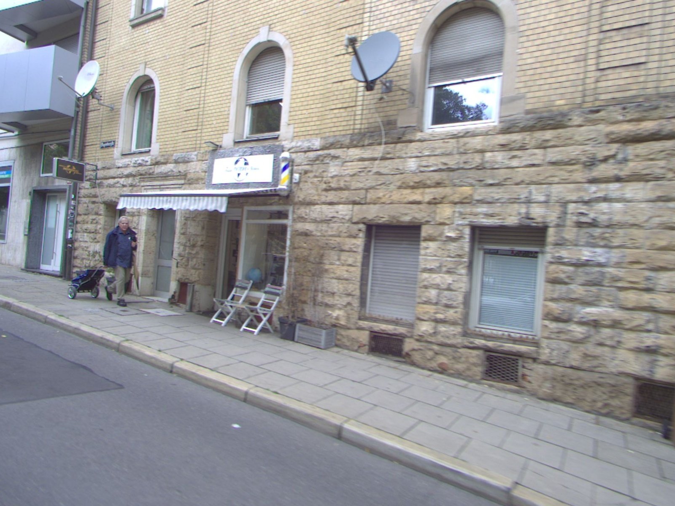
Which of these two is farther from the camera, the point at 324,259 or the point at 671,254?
the point at 324,259

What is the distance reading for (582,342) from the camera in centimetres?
500

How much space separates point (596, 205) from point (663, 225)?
0.71 metres

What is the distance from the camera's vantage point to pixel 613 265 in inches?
193

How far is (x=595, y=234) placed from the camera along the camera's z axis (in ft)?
16.4

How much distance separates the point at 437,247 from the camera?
608 centimetres

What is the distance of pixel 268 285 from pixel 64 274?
7.10 metres

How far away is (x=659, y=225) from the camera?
4683 millimetres

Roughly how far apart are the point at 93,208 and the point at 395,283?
8811 mm

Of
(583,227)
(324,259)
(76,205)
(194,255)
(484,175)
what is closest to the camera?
(583,227)

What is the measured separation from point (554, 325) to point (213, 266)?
22.2ft

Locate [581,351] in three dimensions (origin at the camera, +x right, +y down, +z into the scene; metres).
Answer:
(3.00, 1.18, 5.00)

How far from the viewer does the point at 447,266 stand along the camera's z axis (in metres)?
5.95

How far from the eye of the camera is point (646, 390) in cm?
475

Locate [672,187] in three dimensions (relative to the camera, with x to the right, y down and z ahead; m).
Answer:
(3.81, -0.72, 4.62)

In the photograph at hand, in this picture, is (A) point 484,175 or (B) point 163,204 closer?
(A) point 484,175

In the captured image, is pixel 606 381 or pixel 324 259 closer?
pixel 606 381

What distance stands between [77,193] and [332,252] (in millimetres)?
8634

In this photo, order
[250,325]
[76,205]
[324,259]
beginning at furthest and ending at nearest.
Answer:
[76,205] → [250,325] → [324,259]

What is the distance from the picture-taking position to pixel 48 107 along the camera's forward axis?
36.4ft

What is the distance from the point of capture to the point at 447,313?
5919mm

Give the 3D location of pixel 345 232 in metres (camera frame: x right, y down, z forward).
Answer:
(0.13, -0.32, 6.98)

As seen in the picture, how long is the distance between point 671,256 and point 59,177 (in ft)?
40.4
